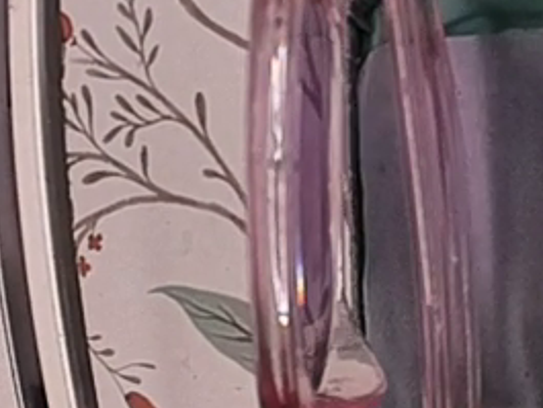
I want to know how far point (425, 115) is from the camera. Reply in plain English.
Seen from the camera, point (425, 115) lies at a depth of 117 millimeters.
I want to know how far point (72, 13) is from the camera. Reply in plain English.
Seen from the camera, point (72, 13) lies at a depth of 149 millimeters.
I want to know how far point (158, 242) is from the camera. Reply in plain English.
Seen from the camera, point (158, 242) lies at a depth of 148 millimeters.
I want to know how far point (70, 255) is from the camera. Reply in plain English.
Seen from the camera, point (70, 255) lies at a depth of 157 millimeters.
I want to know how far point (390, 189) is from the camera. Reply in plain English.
Seen from the camera, point (390, 189) lies at a depth of 122 millimeters.
